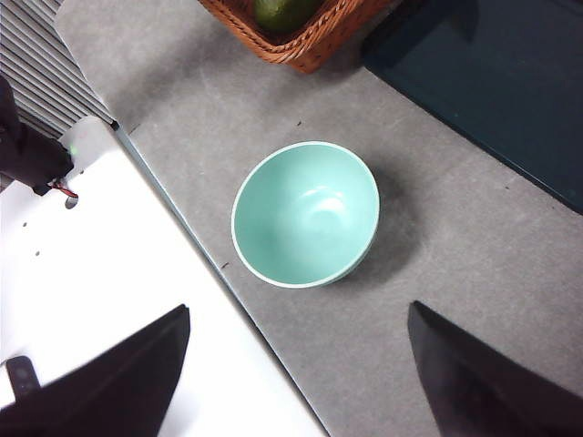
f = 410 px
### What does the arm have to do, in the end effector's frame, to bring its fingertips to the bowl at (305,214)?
right by 0.2 in / down by 2.4 in / forward by 9.6 in

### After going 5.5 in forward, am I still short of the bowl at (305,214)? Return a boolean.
true

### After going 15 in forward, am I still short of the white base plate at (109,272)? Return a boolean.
false

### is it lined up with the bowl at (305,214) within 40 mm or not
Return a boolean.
false

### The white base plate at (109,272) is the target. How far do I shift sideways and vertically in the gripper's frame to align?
left by 7.7 in / down by 5.4 in

